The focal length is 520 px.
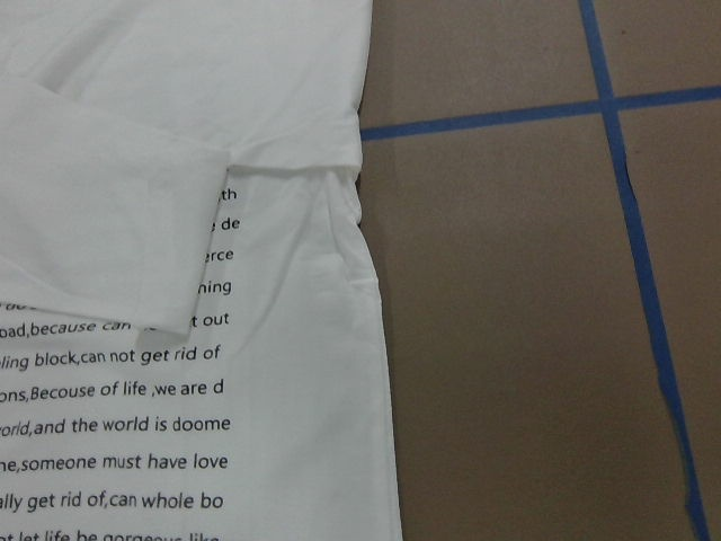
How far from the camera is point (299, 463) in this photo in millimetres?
314

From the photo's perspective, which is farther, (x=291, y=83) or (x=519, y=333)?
(x=291, y=83)

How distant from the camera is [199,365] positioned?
1.096ft

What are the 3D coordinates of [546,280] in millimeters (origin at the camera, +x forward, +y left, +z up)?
(328, -116, -7)

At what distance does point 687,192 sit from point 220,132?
1.049 feet

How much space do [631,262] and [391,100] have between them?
0.195 m

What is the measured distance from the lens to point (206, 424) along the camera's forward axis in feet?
1.068

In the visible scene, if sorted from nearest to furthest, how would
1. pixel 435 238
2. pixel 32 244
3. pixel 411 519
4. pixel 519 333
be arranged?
1. pixel 411 519
2. pixel 519 333
3. pixel 435 238
4. pixel 32 244

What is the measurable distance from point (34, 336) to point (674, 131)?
448 mm

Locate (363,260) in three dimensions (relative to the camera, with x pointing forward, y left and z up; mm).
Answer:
(341, -1, 5)

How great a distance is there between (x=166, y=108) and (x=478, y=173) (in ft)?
0.777

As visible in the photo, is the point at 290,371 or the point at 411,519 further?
the point at 290,371

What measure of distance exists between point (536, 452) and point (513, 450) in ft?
0.044

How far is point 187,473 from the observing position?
1.048 ft

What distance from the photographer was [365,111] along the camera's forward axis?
0.379m

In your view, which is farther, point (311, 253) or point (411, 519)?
point (311, 253)

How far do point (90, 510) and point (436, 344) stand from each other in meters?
0.236

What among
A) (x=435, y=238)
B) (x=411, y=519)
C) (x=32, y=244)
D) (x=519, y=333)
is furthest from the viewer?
(x=32, y=244)

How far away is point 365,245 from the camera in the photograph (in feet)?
1.125

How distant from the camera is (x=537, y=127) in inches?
14.04

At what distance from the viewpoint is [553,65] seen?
368 mm

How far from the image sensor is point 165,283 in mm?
348

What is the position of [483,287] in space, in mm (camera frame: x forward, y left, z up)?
(331, -77, -12)
